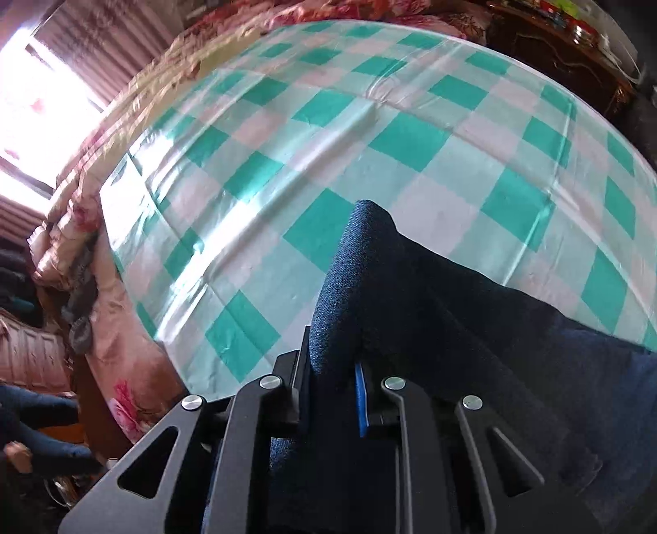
- For this photo, is the pants located at (x=452, y=329) or the cloth located at (x=370, y=136) closer to the camera?
- The pants.
- is point (x=298, y=215) more distant from the lens than point (x=270, y=402)
True or false?
- True.
- Tell me how far into the scene point (x=319, y=56) sits, measured from the camera.
- 27.9 cm.
- I'd like the distance from the camera to point (x=526, y=242).
- 14.5 cm.
- What's the depth of point (x=274, y=206) in this frame?
- 21.3 cm.
- How much distance separates the camera from point (x=429, y=144)?
- 18.8 cm.
- distance camera point (x=355, y=256)
- 11.6 cm.
